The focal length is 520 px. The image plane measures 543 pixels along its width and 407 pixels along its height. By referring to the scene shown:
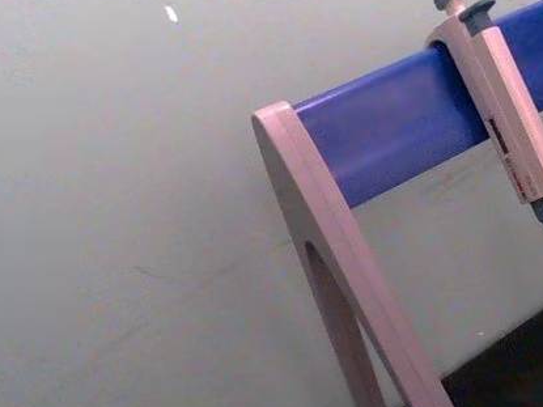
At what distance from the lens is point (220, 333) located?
39.6 centimetres

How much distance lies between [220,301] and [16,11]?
0.779ft

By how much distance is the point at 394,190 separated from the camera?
0.421 meters

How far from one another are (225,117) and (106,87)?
0.083m

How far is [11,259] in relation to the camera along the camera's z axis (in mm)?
362

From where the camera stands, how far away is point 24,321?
36.5 centimetres

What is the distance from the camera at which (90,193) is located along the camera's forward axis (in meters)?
0.372

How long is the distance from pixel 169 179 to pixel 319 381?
20.0 cm

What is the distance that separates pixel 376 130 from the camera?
25.6 cm

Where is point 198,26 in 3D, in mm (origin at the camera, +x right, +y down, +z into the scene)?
(-51, -126, 383)

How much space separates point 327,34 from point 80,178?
0.213 m

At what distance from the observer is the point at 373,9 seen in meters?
0.414

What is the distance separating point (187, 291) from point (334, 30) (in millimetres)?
231

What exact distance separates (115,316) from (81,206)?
0.266ft

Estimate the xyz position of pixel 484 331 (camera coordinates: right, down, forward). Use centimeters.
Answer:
(19.4, 11.7, 44.6)

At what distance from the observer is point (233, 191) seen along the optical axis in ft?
1.298

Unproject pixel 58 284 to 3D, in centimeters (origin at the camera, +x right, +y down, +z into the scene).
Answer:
(-14.6, 5.6, 36.9)

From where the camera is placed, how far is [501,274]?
449 millimetres
